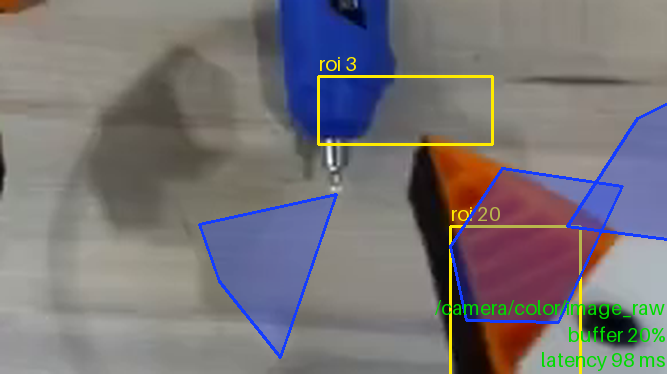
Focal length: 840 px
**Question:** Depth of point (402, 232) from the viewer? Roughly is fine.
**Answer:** around 16 inches

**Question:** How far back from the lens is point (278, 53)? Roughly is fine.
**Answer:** around 15 inches

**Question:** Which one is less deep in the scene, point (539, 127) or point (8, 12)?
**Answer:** point (8, 12)

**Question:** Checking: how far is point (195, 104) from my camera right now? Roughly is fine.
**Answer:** around 15 inches

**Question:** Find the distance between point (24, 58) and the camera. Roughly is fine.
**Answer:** around 14 inches

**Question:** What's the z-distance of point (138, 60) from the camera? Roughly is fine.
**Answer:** around 15 inches

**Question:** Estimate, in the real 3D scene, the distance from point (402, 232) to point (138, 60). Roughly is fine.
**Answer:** around 6 inches

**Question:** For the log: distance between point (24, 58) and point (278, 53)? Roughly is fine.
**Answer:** around 5 inches

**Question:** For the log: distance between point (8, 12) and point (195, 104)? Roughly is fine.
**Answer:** around 4 inches

